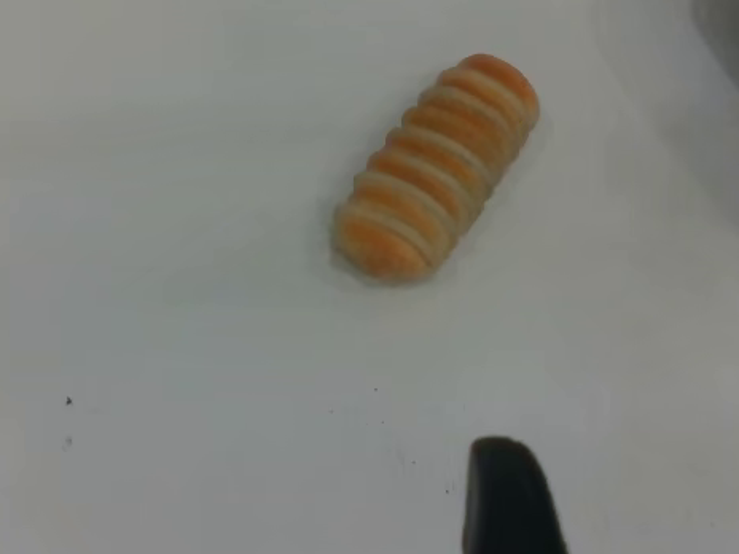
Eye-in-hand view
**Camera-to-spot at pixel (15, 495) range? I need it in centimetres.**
About 46.5 cm.

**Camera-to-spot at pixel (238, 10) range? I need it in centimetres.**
About 59.9 cm.

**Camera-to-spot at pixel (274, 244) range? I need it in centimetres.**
About 53.2 cm.

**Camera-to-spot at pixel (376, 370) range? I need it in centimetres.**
About 50.5 cm.

